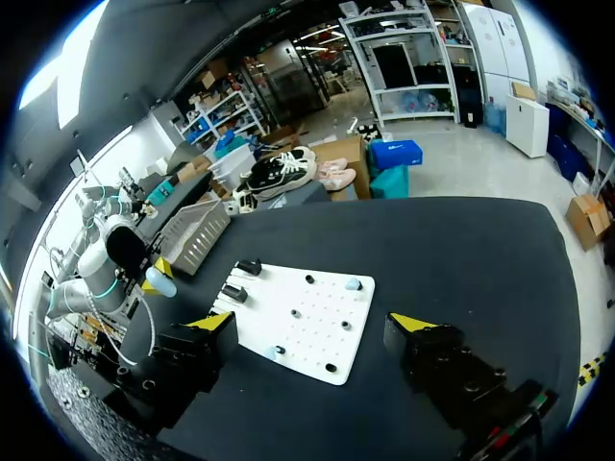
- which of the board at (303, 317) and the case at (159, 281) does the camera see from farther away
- Probably the board.
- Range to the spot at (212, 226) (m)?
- The depth is 0.545 meters.
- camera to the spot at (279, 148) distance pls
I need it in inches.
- That's 98.1 inches.
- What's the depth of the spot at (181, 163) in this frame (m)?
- 3.265 meters or so.
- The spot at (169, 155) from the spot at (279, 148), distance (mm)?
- Straight line: 3481 millimeters.
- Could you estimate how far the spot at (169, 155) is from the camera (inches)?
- I'd estimate 149.7 inches.
